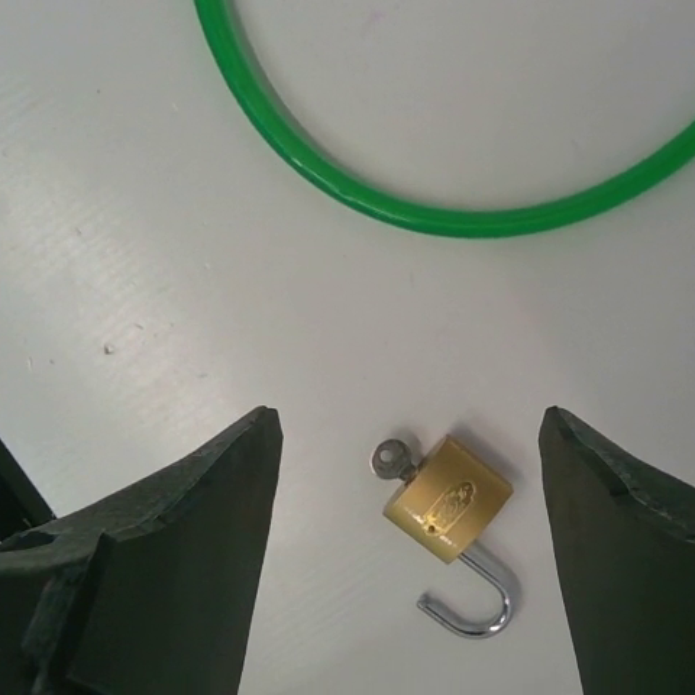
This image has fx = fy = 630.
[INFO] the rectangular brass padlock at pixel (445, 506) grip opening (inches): 1.6
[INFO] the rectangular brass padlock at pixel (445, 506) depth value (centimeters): 28.0
